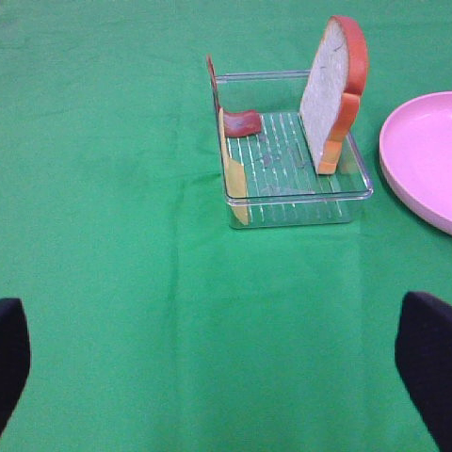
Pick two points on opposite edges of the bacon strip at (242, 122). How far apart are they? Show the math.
Actual size ≈ 3.0 cm
Edge pixels: (242, 112), (242, 137)
Apparent size = 137 - 112 = 25 px
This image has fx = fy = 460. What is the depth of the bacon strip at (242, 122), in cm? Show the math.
Depth = focal length × actual size / apparent size = 460 × 3.0 / 25 = 55.2 cm
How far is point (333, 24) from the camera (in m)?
0.436
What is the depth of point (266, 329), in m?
0.380
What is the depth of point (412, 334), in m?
0.113
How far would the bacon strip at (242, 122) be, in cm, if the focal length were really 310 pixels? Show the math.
Depth = focal length × actual size / apparent size = 310 × 3.0 / 25 = 37.2 cm
